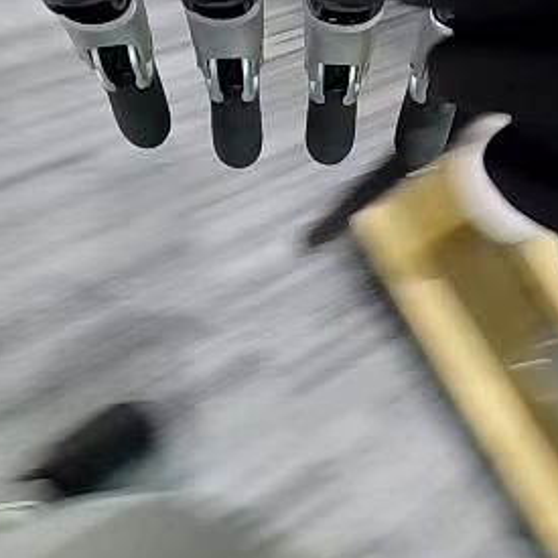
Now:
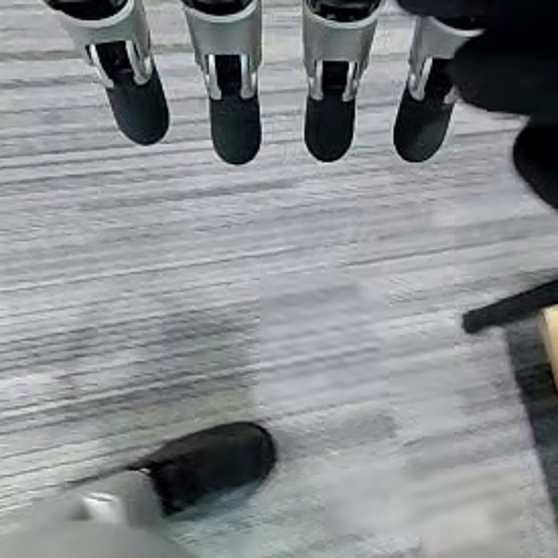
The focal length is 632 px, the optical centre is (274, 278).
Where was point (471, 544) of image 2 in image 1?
[357, 443]
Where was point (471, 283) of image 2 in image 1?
[302, 205]
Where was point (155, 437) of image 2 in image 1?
[27, 441]
